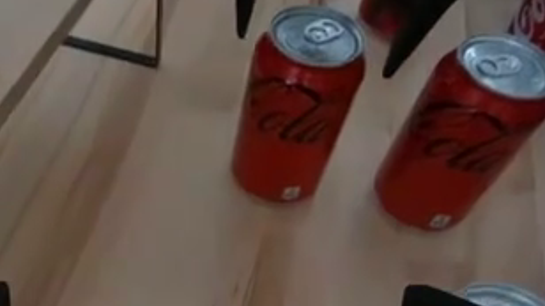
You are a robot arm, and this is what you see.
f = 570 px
### does the camera sit more than 20 cm from the spot at (535, 248)
yes

### does the camera sit more than 22 cm from the spot at (498, 53)
yes

### does the camera sit more than 50 cm from the spot at (273, 197)
no

### does the camera sit more than 100 cm from the spot at (445, 237)
no

